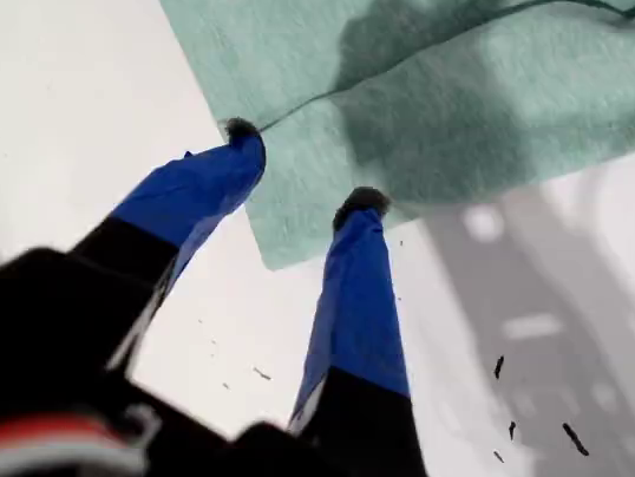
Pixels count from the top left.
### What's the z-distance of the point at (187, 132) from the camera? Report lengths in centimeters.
28.8

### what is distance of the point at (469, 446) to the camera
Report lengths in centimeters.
27.3

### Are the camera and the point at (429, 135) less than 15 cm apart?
nope

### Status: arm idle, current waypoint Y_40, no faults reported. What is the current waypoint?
Y_40

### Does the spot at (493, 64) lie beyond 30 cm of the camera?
nope

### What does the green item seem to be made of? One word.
Fabric

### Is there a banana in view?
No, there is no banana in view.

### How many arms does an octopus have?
Eight arms

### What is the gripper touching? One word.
Cloth

